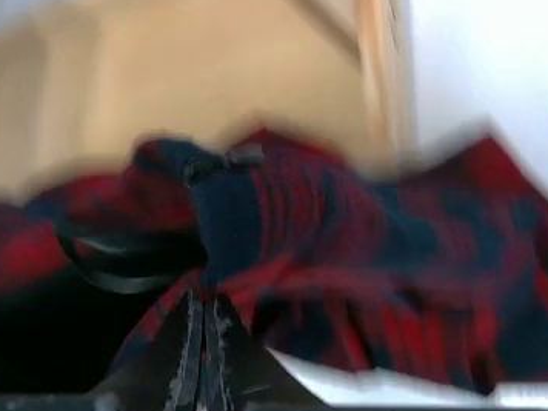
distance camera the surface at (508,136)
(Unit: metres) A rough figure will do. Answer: 0.42 m
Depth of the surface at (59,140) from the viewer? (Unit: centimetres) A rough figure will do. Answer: 62 cm
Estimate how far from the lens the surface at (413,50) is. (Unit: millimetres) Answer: 452 mm
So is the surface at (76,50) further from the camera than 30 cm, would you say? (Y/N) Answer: Y
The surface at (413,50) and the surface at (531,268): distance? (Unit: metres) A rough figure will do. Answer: 0.19 m
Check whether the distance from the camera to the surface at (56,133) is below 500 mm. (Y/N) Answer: N
